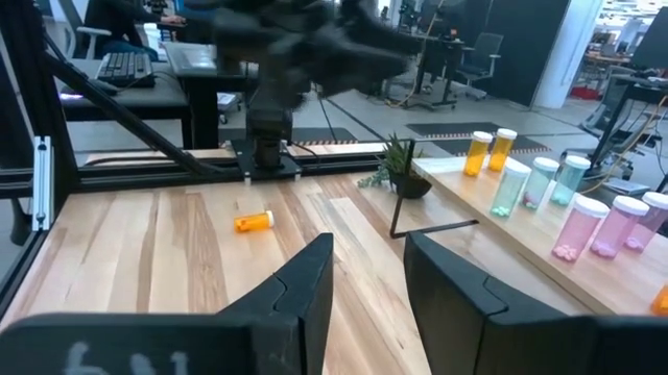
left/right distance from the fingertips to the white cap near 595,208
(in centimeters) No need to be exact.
Estimate: 22 cm to the right.

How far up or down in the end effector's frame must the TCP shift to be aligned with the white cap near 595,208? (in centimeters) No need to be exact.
The gripper should go 7 cm down.

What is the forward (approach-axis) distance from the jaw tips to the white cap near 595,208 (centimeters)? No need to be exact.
Around 18 cm forward.

